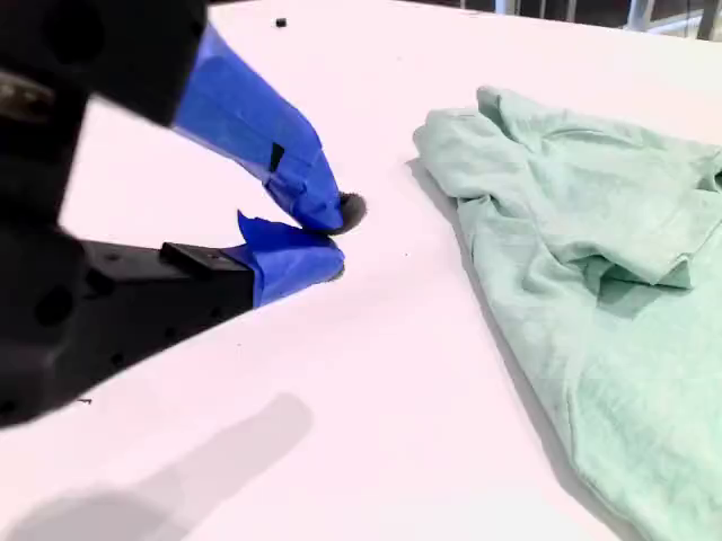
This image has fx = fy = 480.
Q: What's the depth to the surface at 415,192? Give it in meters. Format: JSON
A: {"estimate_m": 0.255}
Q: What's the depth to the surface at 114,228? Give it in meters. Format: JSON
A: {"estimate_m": 0.242}
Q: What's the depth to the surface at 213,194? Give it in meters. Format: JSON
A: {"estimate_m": 0.268}
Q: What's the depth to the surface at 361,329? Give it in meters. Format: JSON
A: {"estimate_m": 0.167}
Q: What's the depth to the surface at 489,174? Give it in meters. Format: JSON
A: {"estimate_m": 0.226}
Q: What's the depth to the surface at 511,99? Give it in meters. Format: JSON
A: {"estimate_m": 0.267}
